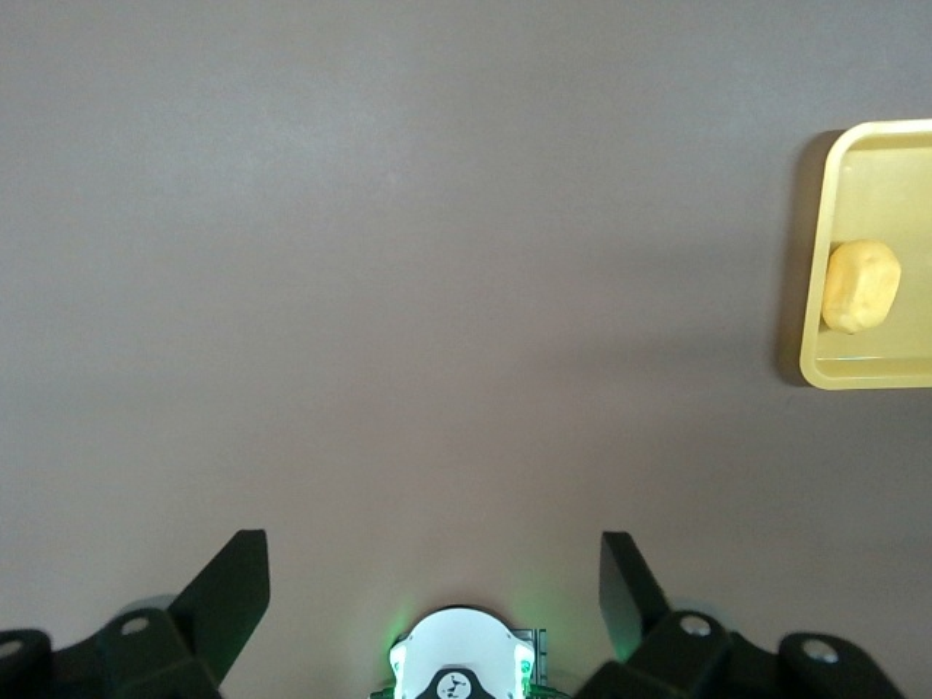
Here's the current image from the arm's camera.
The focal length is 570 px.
(1) Straight-line distance, the yellow potato near (862, 277) to the tray near (878, 163)?
Solution: 4.4 inches
(2) Figure out the length of the yellow potato.
Solution: 3.6 inches
